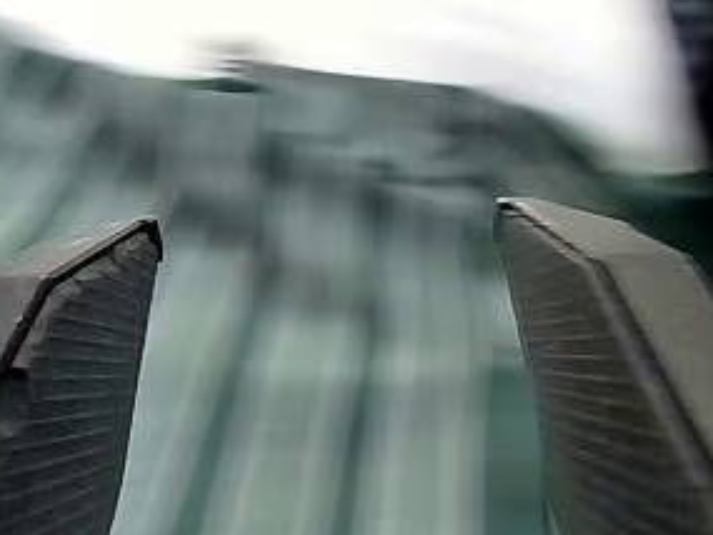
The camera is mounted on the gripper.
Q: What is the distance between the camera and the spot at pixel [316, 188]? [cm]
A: about 28.6 cm
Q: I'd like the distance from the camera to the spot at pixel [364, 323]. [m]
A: about 0.254 m
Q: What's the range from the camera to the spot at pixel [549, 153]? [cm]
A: about 33.0 cm
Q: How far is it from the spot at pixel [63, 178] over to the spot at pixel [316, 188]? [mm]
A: about 95 mm
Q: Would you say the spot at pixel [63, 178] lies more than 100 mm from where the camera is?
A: yes
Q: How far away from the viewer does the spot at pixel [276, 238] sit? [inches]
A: about 10.5 in
